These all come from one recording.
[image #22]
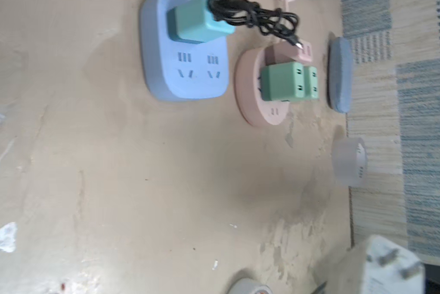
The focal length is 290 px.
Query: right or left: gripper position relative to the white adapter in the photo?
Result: left
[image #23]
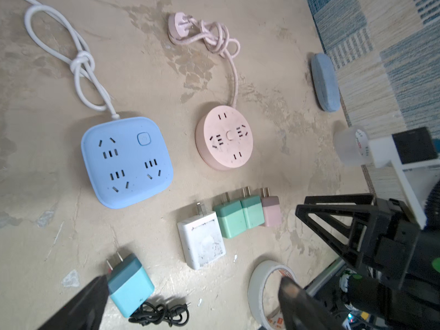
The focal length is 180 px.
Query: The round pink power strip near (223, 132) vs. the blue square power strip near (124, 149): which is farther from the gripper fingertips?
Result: the round pink power strip
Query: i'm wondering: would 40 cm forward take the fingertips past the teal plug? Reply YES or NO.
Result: YES
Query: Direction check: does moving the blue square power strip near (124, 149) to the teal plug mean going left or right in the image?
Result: right
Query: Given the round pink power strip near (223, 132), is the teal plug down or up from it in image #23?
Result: down
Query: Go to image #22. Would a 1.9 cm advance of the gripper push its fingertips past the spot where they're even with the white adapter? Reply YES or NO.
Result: NO
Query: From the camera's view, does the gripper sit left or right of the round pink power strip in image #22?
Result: left
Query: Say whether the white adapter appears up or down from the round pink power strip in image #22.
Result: down
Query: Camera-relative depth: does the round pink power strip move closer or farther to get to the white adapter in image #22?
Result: closer
